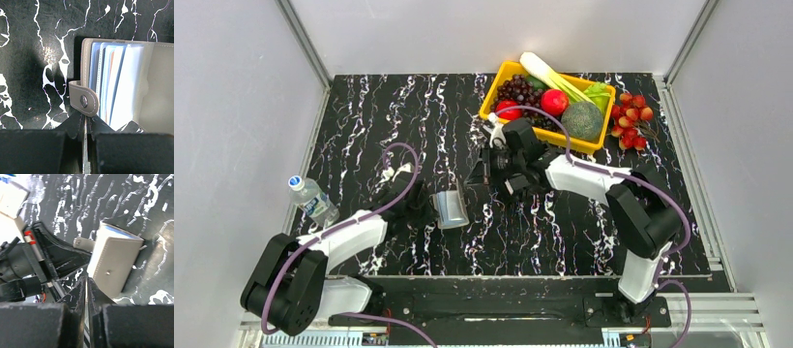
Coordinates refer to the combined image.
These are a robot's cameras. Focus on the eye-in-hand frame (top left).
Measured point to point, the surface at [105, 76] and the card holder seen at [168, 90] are 0.07 metres apart.
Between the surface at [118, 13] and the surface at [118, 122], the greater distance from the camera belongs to the surface at [118, 122].
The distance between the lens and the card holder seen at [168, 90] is 0.15 metres.
